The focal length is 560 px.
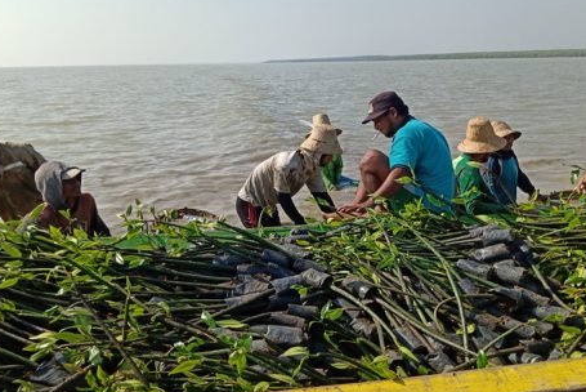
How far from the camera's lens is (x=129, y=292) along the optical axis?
6.55 feet

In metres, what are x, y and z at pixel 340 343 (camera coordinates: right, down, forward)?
(0.17, 0.53, 2.01)

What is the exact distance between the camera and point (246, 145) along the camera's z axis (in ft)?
45.4

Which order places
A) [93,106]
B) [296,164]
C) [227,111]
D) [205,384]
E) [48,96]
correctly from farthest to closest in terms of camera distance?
[48,96] → [93,106] → [227,111] → [296,164] → [205,384]

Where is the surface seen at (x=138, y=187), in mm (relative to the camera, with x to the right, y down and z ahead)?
(-2735, -150, 10052)

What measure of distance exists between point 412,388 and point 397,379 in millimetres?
65

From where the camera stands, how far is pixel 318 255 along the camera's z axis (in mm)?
2590

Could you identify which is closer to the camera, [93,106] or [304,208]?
[304,208]

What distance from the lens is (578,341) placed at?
190 centimetres

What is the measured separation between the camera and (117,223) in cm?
773

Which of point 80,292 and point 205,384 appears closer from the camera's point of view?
point 205,384

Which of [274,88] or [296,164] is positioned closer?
[296,164]

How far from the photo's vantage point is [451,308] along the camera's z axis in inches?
82.6

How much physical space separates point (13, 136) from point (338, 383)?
54.6ft

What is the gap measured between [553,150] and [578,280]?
35.7 ft

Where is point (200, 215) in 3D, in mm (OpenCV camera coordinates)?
(-919, 197, 5621)

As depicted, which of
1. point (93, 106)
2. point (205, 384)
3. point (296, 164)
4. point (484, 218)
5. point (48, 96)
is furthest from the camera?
point (48, 96)

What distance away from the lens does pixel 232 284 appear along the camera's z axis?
235 cm

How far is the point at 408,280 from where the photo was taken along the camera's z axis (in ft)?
7.50

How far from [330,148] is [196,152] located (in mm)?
8852

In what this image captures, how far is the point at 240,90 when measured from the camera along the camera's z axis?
107 ft

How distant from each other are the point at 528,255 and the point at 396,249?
574 mm

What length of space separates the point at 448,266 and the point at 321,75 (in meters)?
62.4
